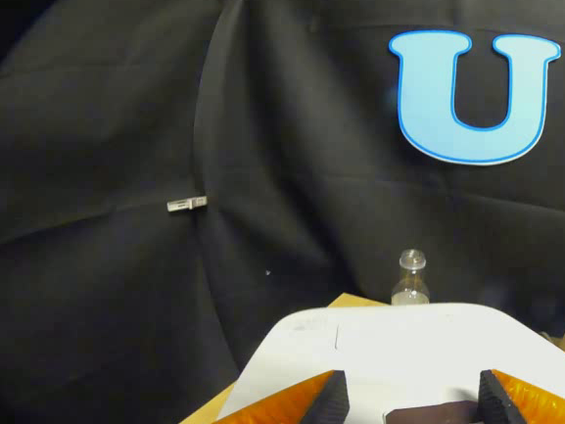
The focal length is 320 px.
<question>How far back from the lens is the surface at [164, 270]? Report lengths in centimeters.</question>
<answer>78.2cm</answer>
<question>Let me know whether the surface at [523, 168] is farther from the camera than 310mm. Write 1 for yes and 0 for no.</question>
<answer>1</answer>
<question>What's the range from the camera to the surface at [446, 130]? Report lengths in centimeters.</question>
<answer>50.0cm</answer>
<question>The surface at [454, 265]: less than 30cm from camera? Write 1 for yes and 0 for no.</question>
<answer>0</answer>
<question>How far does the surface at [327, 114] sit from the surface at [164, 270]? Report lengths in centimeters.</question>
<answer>58.6cm</answer>
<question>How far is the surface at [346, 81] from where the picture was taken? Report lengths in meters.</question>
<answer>0.600m</answer>
